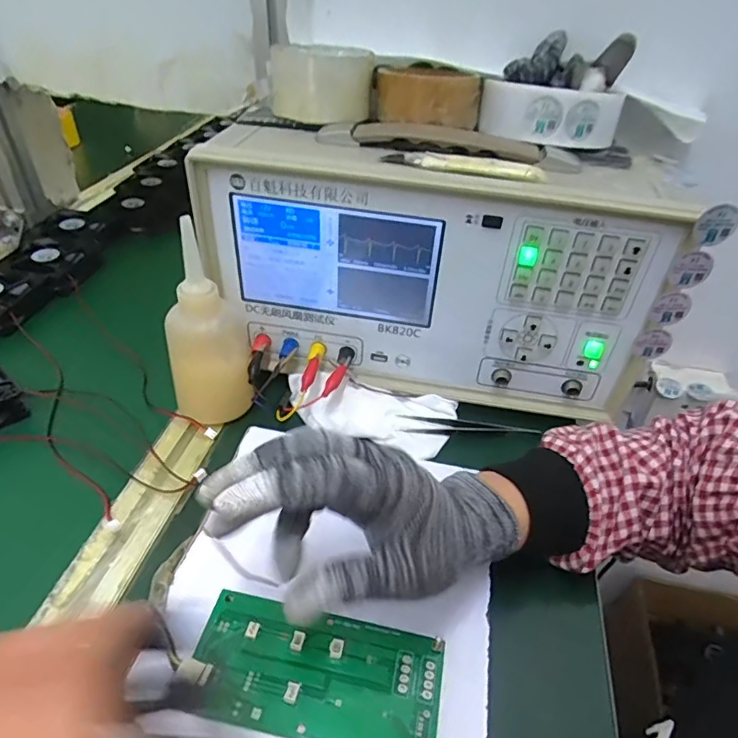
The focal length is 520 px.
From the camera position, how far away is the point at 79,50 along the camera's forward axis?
550 millimetres

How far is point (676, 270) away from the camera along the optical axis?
0.349 m

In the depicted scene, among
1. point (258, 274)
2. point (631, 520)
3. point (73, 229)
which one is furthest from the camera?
point (73, 229)

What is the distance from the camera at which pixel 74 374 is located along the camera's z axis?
531mm

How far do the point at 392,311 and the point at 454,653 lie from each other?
25.0 centimetres

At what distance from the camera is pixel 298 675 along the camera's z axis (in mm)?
276

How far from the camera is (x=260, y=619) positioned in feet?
0.973

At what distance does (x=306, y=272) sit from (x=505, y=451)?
218 mm

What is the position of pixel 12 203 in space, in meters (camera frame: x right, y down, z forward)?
(-0.422, -0.195, 0.639)

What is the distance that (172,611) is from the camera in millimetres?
297

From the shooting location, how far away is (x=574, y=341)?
408 mm

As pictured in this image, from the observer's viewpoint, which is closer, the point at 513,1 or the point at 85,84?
the point at 513,1

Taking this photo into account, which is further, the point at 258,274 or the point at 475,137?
the point at 258,274

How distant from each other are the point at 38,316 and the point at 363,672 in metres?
0.504

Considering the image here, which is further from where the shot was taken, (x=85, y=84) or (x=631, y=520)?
(x=85, y=84)

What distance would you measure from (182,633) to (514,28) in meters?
0.599

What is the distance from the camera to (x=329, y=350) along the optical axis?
1.503 ft

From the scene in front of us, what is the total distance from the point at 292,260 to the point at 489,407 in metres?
0.205

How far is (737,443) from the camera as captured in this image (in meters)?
0.309

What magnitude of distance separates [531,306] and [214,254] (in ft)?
0.820

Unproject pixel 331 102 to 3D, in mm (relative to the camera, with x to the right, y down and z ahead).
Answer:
(-28, -201, 406)

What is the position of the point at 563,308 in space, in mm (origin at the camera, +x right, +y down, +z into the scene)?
(146, -45, 390)

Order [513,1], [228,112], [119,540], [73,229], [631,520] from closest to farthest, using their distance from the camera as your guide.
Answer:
[631,520] → [119,540] → [513,1] → [228,112] → [73,229]
